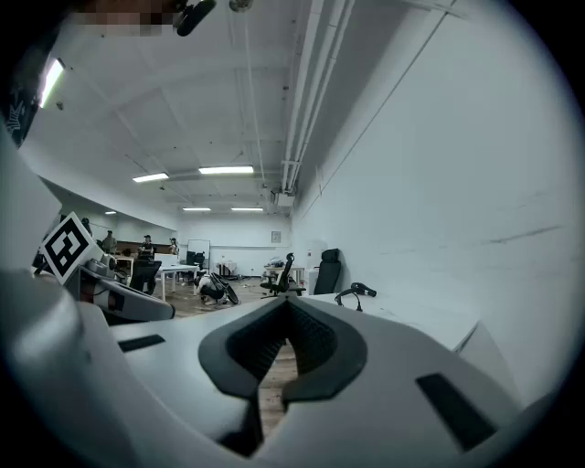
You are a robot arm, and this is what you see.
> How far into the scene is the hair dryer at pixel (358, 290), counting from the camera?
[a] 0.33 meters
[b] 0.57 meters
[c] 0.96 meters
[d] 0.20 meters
c
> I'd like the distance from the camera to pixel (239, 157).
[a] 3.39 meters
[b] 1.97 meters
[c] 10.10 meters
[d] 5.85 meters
a
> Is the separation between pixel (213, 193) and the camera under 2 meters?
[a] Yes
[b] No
b
